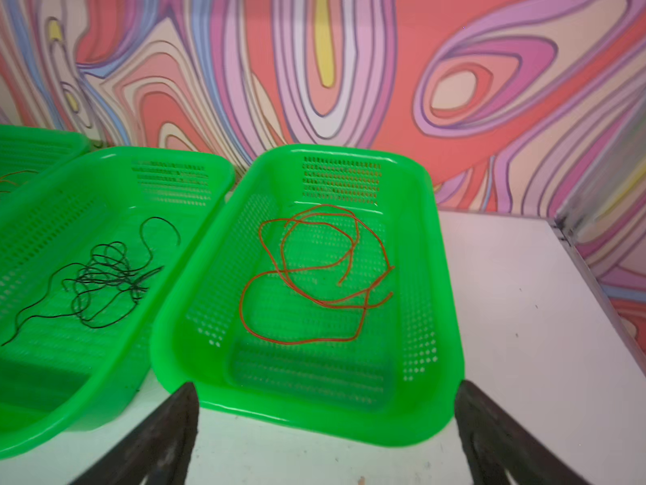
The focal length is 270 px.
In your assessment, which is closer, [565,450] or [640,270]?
[565,450]

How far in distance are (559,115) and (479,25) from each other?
0.181 m

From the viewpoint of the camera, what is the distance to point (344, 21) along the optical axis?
14.72 inches

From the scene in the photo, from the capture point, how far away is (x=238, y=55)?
16.58 inches

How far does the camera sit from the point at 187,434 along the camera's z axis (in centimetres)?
8.7

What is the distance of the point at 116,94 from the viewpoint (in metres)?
0.486

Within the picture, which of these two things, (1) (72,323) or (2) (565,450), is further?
(1) (72,323)

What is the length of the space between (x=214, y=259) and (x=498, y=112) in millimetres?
455

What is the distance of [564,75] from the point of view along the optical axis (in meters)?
0.372

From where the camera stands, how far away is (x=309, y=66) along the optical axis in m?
0.416

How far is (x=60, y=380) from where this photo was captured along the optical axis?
0.971 feet

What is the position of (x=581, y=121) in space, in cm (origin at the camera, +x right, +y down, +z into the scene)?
(38.5, -16.9, 40.3)

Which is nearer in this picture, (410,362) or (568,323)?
(410,362)

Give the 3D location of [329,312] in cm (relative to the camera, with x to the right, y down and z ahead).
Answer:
(0.8, 8.5, 35.3)

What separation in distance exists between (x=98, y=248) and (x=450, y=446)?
532mm

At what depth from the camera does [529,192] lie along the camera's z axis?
0.489 metres

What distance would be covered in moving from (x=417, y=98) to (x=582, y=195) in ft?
1.085
